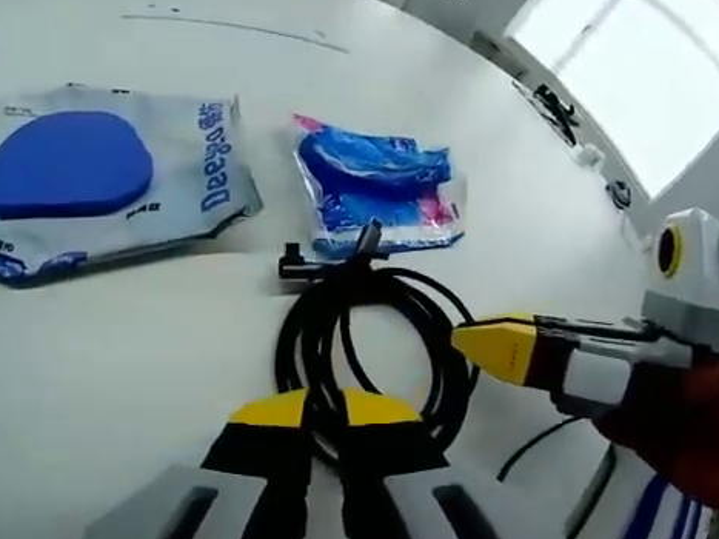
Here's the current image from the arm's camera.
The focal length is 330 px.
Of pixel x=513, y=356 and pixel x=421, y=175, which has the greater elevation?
pixel x=513, y=356
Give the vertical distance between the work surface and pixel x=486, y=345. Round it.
4 cm
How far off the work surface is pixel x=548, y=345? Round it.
7 cm
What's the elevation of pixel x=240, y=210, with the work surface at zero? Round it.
2 cm
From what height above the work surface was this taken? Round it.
14 cm
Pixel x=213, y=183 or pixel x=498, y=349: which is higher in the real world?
pixel x=498, y=349
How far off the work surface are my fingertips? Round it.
2 cm
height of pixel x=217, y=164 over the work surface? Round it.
2 cm
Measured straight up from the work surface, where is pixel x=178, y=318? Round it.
0 cm
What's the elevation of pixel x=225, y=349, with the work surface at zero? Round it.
0 cm
